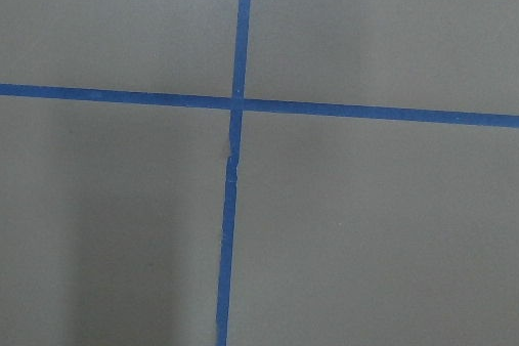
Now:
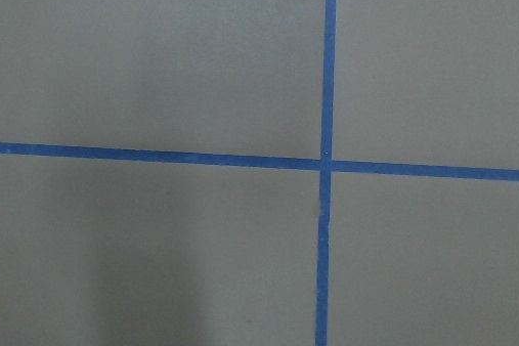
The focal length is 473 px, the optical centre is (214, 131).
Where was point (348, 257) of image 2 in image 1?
[257, 200]
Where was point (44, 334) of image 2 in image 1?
out of view
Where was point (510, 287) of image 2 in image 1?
[426, 234]
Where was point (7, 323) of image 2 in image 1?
out of view
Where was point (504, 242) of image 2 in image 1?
[422, 187]
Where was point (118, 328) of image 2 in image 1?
[16, 268]
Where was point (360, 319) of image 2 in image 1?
[267, 264]
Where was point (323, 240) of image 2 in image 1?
[232, 181]
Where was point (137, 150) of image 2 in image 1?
[40, 86]
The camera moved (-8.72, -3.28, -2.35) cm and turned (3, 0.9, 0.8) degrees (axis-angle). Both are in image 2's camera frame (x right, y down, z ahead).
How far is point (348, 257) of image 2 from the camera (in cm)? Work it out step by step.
Same point in image 1: (257, 200)
Lens distortion: small
Corrected for the turn = (257, 200) rotated by (-3, -0.9, -0.8) degrees = (251, 225)
Shift in x = 251 − 348 = -97 px
Pixels from centre = 251 − 214 = 37 px
Depth = (focal length × move right − pixels from centre × move ahead) ÷ shift = (473 × (-8.72) − 37 × (-2.35)) ÷ (-97) = (-4124.56 − (-86.95)) ÷ (-97) = -4037.61 ÷ (-97) = 41.6 cm
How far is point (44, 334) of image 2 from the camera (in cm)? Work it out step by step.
Same point in image 1: out of view, so can't triangulate
Depth by eye ≈ 41.5 cm
